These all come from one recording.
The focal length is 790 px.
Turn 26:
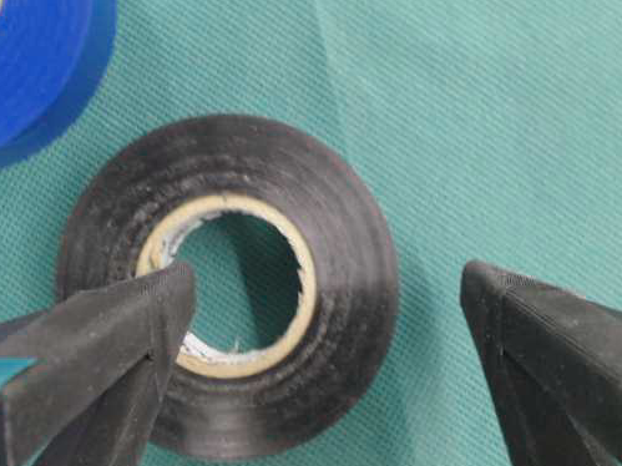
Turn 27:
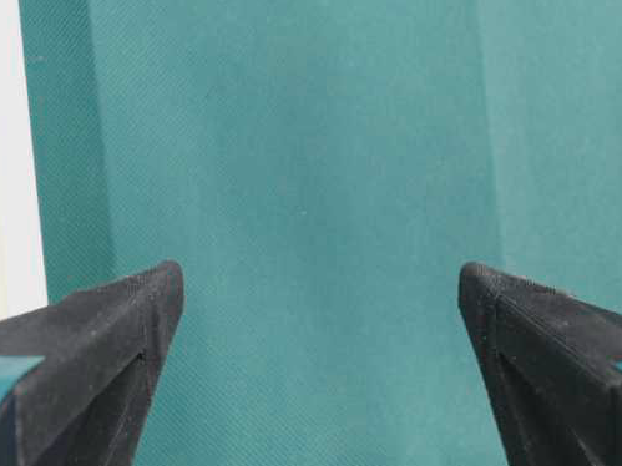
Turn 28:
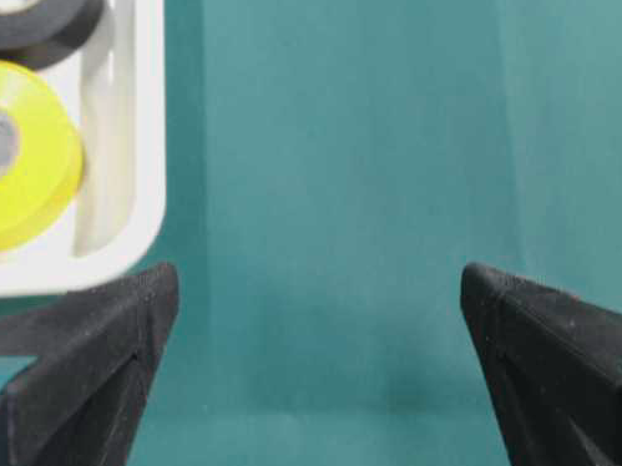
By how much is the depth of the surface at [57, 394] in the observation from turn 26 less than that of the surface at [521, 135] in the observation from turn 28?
219 mm
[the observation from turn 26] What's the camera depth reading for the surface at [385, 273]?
158 mm
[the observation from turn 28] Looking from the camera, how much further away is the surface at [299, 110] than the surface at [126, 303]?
194 mm
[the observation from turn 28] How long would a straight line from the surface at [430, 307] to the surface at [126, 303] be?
182 mm
